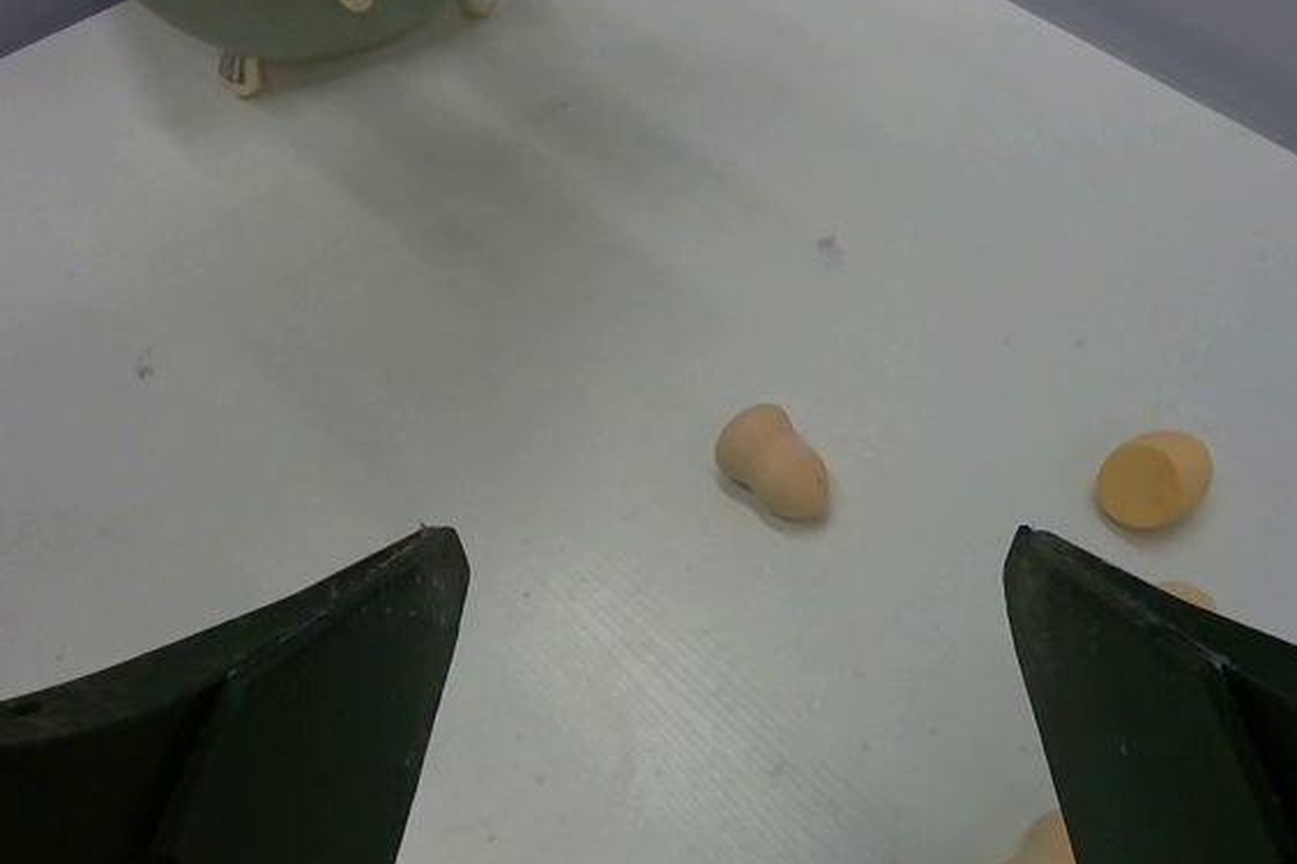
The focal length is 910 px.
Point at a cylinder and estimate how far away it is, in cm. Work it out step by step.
Location: (1153, 482)
Edges: (1154, 434), (1154, 528)
Apparent span = 528 - 434 = 94 px
Actual span ~ 4.1 cm
Depth = focal length * actual span / apparent span = 910 * 4.1 / 94 = 39.7 cm
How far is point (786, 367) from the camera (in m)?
0.452
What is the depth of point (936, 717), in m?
0.366
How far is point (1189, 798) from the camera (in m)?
0.087
